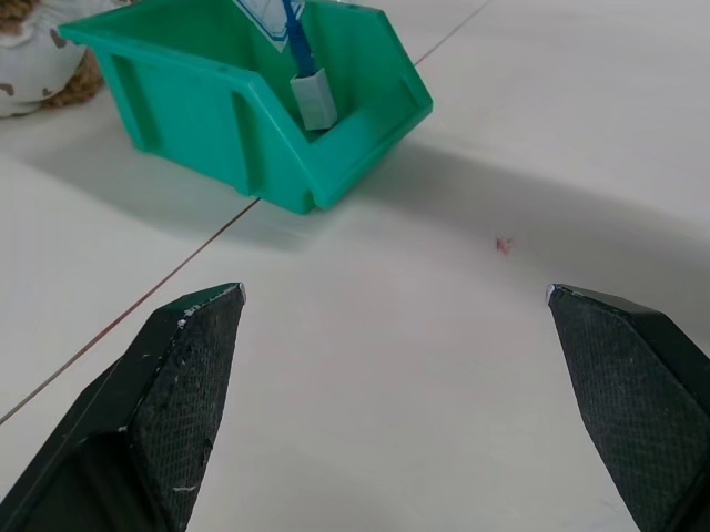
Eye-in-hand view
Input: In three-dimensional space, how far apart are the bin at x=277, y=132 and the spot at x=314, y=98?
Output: 3.8 inches
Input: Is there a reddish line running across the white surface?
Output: Yes, a thin reddish line runs diagonally across the white surface.
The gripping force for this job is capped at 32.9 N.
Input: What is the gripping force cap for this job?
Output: 32.9 N
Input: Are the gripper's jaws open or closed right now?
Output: The jaws are open, with a wide gap between them.
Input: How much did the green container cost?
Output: The photo can't tell us what the green container cost.
